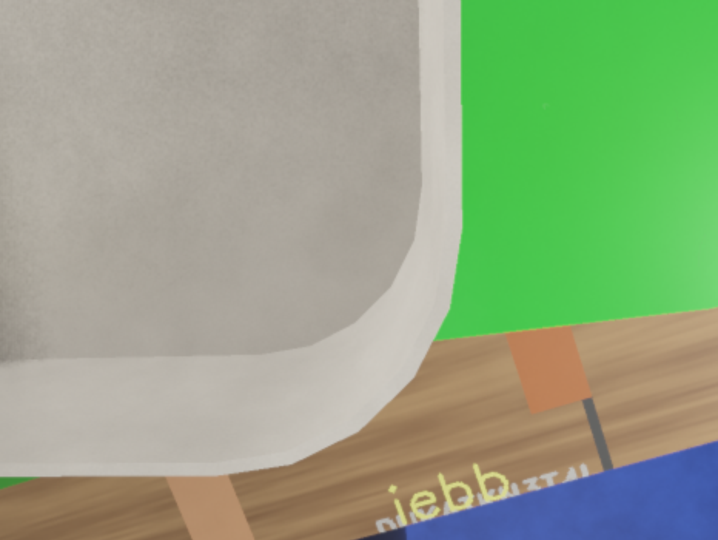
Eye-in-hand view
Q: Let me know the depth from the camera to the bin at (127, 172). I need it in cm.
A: roughly 24.7 cm
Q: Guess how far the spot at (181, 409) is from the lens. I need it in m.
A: roughly 0.217 m
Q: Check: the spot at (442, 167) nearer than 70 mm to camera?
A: no
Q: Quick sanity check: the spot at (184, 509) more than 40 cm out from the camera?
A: no
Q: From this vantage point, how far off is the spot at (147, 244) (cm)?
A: roughly 25.3 cm
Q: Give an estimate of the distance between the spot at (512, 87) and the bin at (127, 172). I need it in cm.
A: roughly 13.3 cm
